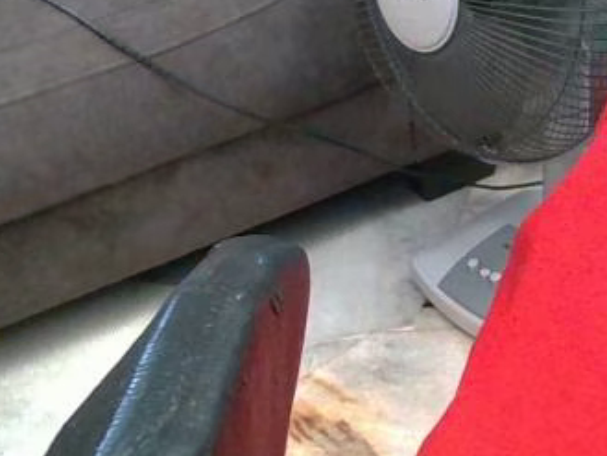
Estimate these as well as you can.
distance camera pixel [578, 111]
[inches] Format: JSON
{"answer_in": 22.9}

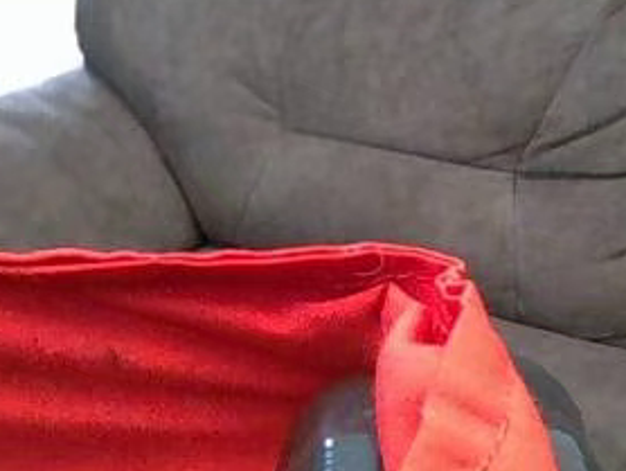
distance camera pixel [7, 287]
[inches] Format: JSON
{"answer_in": 3.8}

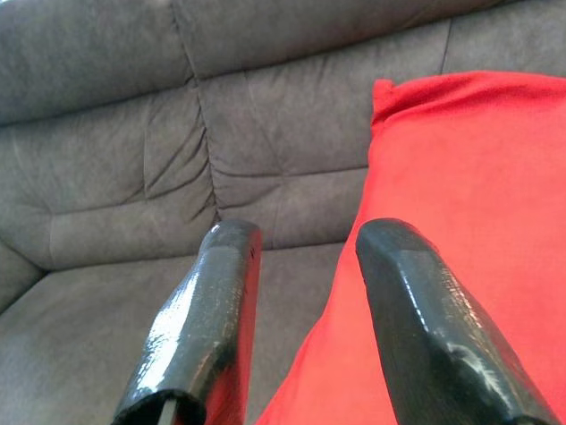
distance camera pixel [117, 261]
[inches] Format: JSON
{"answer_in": 29.5}

